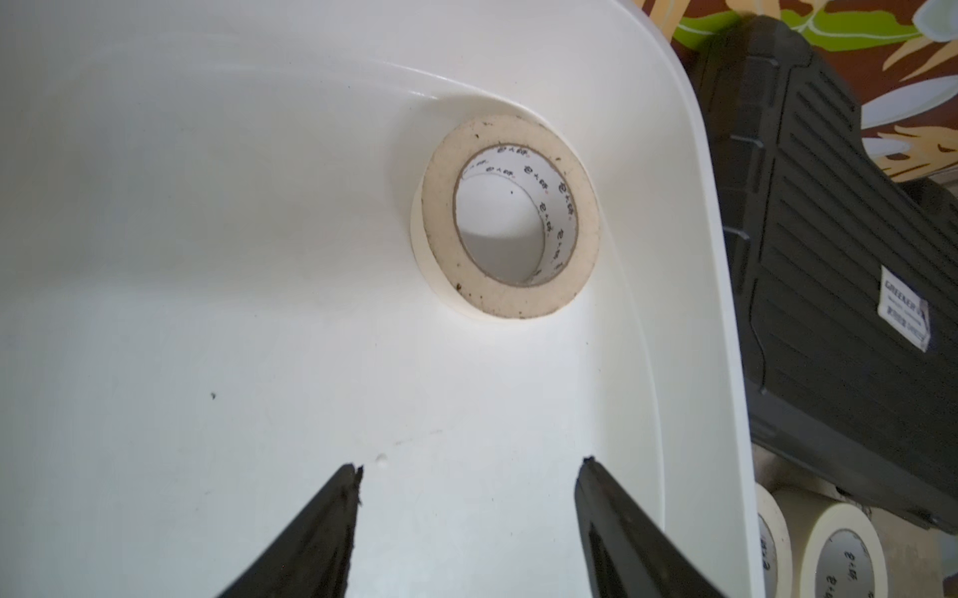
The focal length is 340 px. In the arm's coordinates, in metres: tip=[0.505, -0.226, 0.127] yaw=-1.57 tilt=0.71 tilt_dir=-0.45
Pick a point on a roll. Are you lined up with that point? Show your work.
Roll: at (510, 148)
Where the gripper would land if lowered straight down: (410, 416)
Offset right in the image ≈ 0.050 m
Offset up in the image ≈ 0.147 m
Image right, in the arm's axes = (cos(yaw), sin(yaw)) = (cos(-1.57), sin(-1.57)) = (0.001, -1.000)
Image up, in the arm's axes = (-sin(yaw), cos(yaw)) = (1.000, 0.001)
Move = offset right × image right + offset up × image up = 0.050 × (0.001, -1.000) + 0.147 × (1.000, 0.001) = (0.147, -0.050) m
New position = tip + move = (0.505, -0.226) + (0.147, -0.050) = (0.652, -0.276) m
Length of the move = √(0.147² + (-0.050)²) = 0.155 m
Lined up (within 0.02 m)? 0.155 ≥ 0.02, so no
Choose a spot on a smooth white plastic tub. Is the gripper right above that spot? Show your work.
Smooth white plastic tub: at (221, 138)
Where the gripper would land if lowered straight down: (410, 416)
Offset right in the image ≈ -0.103 m
Offset up in the image ≈ 0.138 m
Image right, in the arm's axes = (cos(yaw), sin(yaw)) = (cos(-1.57), sin(-1.57)) = (0.001, -1.000)
Image up, in the arm's axes = (-sin(yaw), cos(yaw)) = (1.000, 0.001)
Move = offset right × image right + offset up × image up = -0.103 × (0.001, -1.000) + 0.138 × (1.000, 0.001) = (0.138, 0.103) m
New position = tip + move = (0.505, -0.226) + (0.138, 0.103) = (0.643, -0.123) m
Length of the move = √(0.138² + 0.103²) = 0.172 m
Lined up (within 0.02 m)? 0.172 ≥ 0.02, so no
